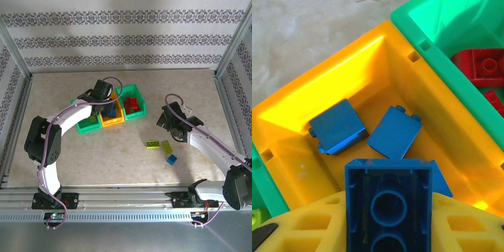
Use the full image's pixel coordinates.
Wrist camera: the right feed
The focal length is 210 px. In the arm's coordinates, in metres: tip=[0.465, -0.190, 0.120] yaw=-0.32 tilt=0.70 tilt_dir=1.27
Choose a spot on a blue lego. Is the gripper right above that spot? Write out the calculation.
Blue lego: pixel (389, 199)
Spot straight below the gripper: (389, 203)
Gap right in the picture ~ 0.001 m
Gap up in the picture ~ 0.003 m
Picture right, in the arm's axes = (cos(yaw), sin(yaw)) = (cos(-0.32), sin(-0.32)) = (0.949, -0.315)
Picture up, in the arm's axes = (-sin(yaw), cos(yaw)) = (0.315, 0.949)
Move = gap right * picture right + gap up * picture up = 0.001 * (0.949, -0.315) + 0.003 * (0.315, 0.949) = (0.002, 0.003) m
Goal = tip + move = (0.465, -0.190) + (0.002, 0.003) = (0.467, -0.187) m
Length of the move = sqrt(0.002**2 + 0.003**2) = 0.004 m
Lined up (within 0.02 m)? 0.004 < 0.02, so yes
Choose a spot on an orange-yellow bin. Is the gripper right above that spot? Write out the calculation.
Orange-yellow bin: pixel (354, 58)
Spot straight below the gripper: (389, 203)
Gap right in the picture ~ -0.024 m
Gap up in the picture ~ 0.090 m
Picture right, in the arm's axes = (cos(yaw), sin(yaw)) = (cos(-0.32), sin(-0.32)) = (0.949, -0.315)
Picture up, in the arm's axes = (-sin(yaw), cos(yaw)) = (0.315, 0.949)
Move = gap right * picture right + gap up * picture up = -0.024 * (0.949, -0.315) + 0.090 * (0.315, 0.949) = (0.006, 0.093) m
Goal = tip + move = (0.465, -0.190) + (0.006, 0.093) = (0.471, -0.097) m
Length of the move = sqrt(0.006**2 + 0.093**2) = 0.093 m
Lined up (within 0.02 m)? 0.093 >= 0.02, so no
